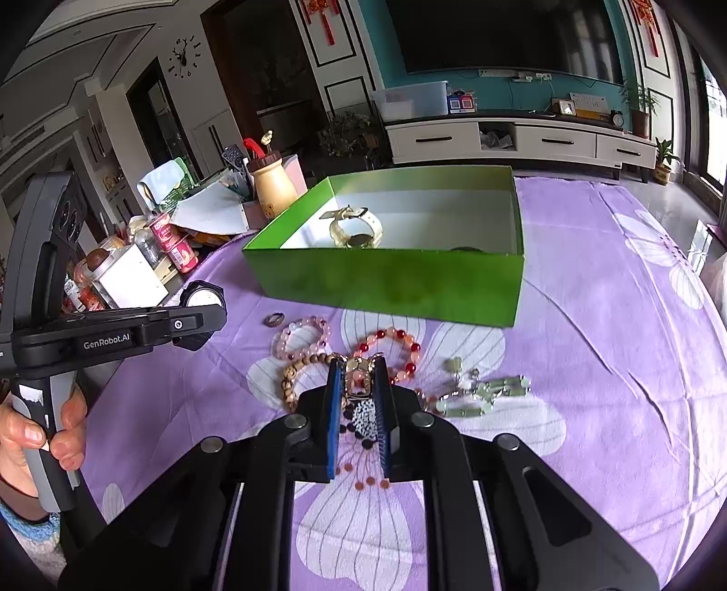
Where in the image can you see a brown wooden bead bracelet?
(296, 378)

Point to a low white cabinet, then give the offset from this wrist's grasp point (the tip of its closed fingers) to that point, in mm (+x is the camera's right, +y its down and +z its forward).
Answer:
[514, 139], offset (993, -1042, 1265)

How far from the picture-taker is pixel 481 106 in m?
1.519

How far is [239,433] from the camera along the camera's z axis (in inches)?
7.89

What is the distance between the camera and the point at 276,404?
8.51 inches

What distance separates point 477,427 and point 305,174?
2757 millimetres

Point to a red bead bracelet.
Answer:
(400, 348)

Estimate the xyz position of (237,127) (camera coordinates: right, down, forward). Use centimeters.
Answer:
(-117.2, -161.8, 215.6)

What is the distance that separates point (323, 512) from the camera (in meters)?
0.142

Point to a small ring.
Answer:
(274, 319)

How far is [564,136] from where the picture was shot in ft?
3.912

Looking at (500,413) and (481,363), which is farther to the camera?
(481,363)

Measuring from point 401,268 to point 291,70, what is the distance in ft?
13.439

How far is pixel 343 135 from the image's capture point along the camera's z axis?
5.845 feet

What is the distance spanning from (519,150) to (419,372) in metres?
1.830

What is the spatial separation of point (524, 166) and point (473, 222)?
1.657m

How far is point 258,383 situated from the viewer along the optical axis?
237 mm

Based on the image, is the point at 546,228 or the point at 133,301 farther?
the point at 133,301

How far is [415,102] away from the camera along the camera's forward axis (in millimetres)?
1451

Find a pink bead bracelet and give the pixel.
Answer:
(302,337)

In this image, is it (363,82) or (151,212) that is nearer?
(151,212)

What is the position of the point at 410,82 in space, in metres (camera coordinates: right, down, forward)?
(0.369, -1.531, 1.559)
